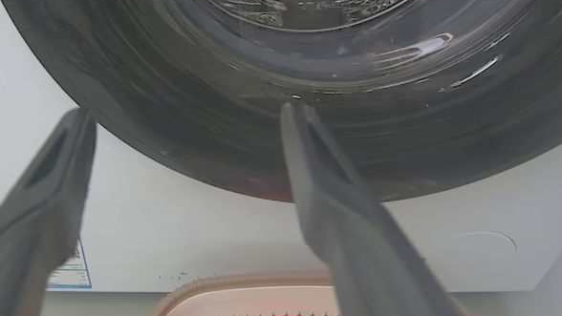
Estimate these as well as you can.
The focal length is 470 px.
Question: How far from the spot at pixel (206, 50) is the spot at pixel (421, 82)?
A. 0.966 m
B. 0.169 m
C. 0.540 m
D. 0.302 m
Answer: B

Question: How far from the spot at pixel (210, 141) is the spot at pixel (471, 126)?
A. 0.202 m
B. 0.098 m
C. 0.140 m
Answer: A

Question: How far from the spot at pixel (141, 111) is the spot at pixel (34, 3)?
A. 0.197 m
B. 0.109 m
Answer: B

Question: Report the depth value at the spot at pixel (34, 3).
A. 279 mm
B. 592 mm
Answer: A

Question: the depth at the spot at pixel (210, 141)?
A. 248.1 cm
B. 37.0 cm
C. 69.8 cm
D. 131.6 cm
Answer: B

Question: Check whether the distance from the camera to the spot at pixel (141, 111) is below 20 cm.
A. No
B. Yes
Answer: A

